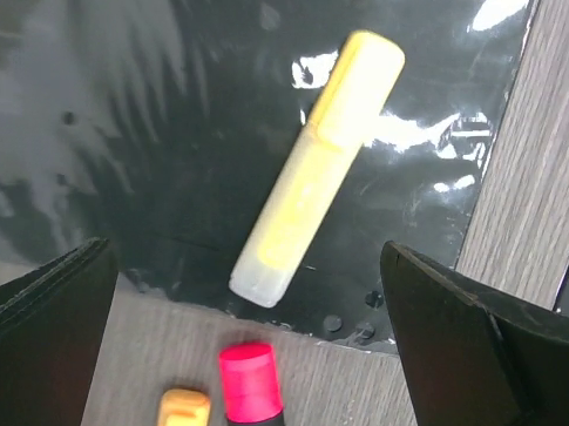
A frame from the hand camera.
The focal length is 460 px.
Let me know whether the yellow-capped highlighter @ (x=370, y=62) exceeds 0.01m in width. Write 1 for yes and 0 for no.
1
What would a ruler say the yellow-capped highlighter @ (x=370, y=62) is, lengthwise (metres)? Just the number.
0.119
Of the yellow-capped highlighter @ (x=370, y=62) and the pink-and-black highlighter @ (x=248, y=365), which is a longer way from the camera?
pink-and-black highlighter
